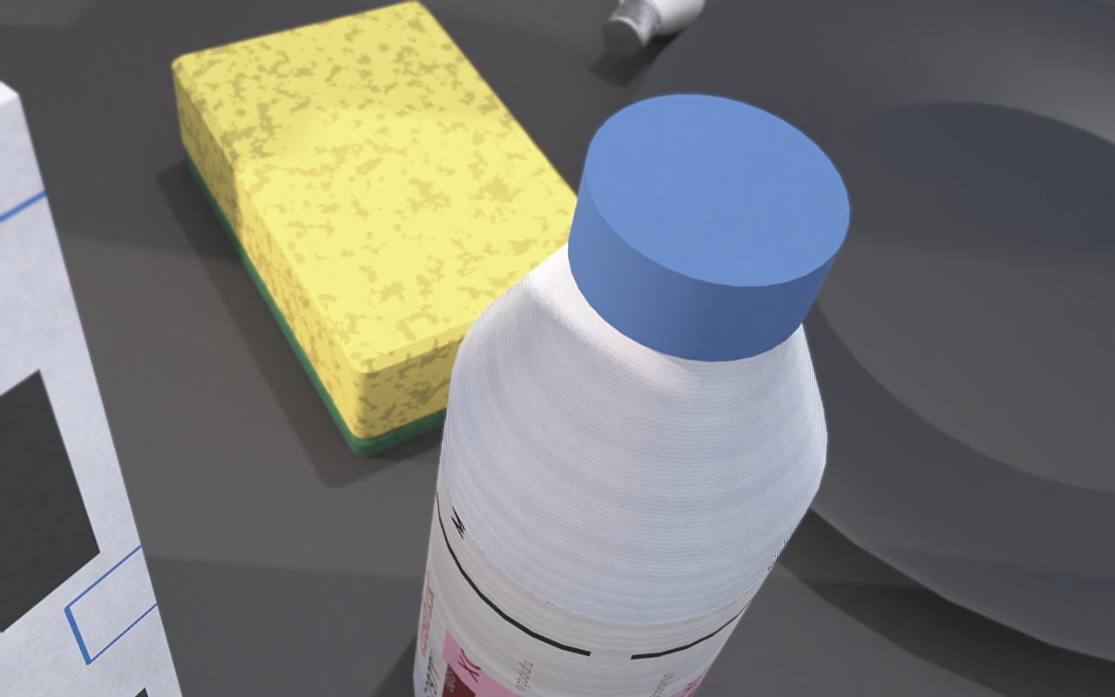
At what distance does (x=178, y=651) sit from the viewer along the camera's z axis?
0.23m

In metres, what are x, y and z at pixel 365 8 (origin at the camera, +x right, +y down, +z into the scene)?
(-0.059, -0.105, 0.362)

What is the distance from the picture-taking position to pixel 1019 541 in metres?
0.26

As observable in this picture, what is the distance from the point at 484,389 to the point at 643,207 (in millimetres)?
38

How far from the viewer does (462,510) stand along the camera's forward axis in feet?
0.53

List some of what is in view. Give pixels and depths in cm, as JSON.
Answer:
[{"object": "sponge", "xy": [369, 202], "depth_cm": 26.5}]

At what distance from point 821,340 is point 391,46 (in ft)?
0.44

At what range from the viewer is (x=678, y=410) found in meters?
0.14

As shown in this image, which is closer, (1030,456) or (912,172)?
(1030,456)

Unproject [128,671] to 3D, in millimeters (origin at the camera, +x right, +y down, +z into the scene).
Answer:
(-53, 40, 144)

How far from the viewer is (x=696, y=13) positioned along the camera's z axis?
1.197 feet

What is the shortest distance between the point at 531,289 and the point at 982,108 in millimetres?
269

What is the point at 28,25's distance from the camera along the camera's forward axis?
335 mm

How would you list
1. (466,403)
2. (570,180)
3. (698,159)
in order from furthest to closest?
(570,180) → (466,403) → (698,159)

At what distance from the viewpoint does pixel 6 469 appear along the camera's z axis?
0.333 feet

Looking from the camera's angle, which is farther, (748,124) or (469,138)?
(469,138)

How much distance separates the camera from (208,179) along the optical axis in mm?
294

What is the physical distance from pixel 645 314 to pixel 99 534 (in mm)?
61
